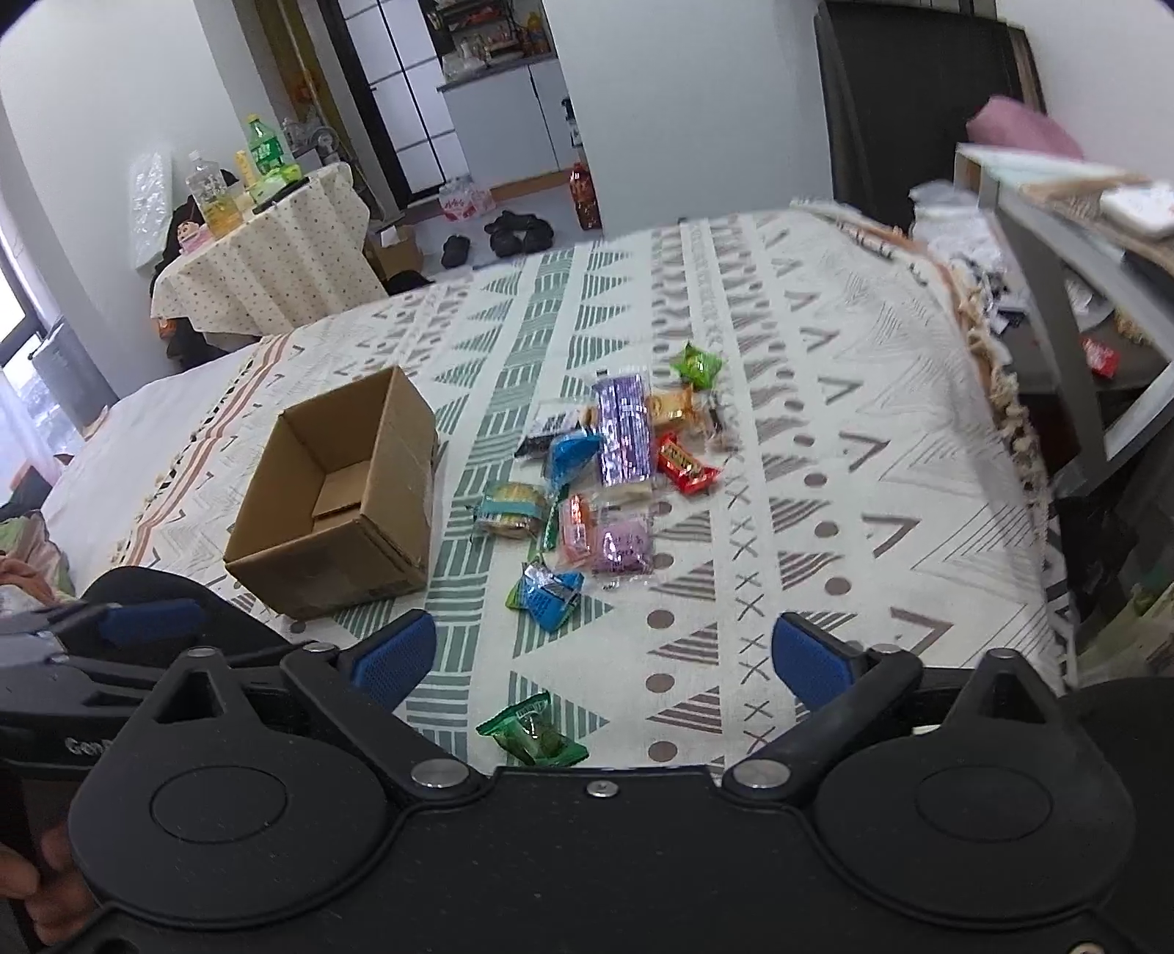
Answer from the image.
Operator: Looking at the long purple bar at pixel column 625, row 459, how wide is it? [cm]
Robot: About 4.1 cm, judging by the image.
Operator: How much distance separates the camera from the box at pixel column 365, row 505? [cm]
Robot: Depth: 35.9 cm.
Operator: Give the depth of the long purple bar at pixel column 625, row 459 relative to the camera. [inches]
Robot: Close to 16.7 in.
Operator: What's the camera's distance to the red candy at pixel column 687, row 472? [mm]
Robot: That's 422 mm.
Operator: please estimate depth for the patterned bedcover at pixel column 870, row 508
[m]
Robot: 0.363 m from the camera.
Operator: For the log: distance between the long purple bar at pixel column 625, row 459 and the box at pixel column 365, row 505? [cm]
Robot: It comes to 19.8 cm.
